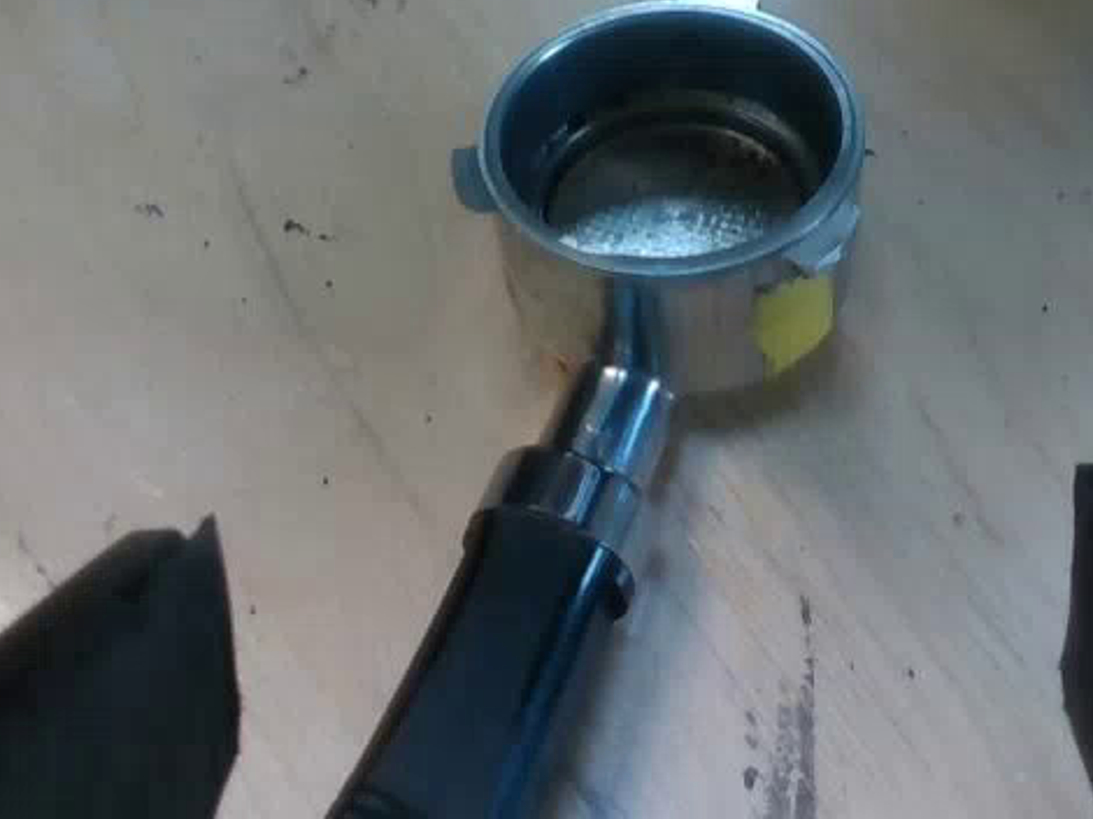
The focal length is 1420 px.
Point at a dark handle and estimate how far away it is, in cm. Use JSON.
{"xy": [468, 736], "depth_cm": 18.2}
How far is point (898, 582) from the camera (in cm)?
21.7
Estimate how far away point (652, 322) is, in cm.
20.7
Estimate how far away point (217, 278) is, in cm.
25.4
